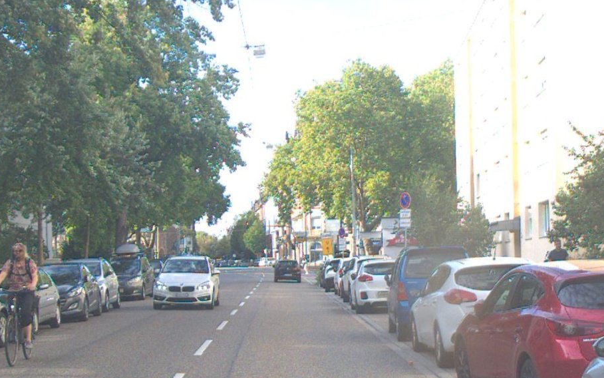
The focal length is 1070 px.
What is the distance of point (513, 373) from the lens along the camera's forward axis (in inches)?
362

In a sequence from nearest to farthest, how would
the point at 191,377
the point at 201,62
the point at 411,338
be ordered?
the point at 191,377
the point at 411,338
the point at 201,62

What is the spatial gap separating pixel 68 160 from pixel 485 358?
34.4m

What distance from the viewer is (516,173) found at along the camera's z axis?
169ft

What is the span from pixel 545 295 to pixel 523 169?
131 ft

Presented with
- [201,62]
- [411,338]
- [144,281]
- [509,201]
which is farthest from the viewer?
[201,62]

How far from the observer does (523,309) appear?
10.4 meters

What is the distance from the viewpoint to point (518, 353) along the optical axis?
33.1 feet

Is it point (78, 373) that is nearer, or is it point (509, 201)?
point (78, 373)

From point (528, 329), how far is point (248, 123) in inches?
2354

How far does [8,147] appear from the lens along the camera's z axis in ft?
140

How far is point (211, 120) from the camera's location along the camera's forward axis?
6828cm

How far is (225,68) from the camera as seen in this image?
69984 mm

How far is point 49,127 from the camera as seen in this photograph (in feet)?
139

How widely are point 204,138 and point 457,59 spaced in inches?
825

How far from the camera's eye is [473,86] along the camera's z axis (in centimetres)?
6669

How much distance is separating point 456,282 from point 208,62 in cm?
5430

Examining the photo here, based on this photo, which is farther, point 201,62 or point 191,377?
point 201,62

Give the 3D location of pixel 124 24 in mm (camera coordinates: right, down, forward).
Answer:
(-4837, -4258, 29800)

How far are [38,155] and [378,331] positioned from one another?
23687mm

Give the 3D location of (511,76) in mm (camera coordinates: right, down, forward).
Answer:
(10033, -5103, 51800)

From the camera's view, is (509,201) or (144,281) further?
(509,201)

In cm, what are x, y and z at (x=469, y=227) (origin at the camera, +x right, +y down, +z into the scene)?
(843, 186, 5388)
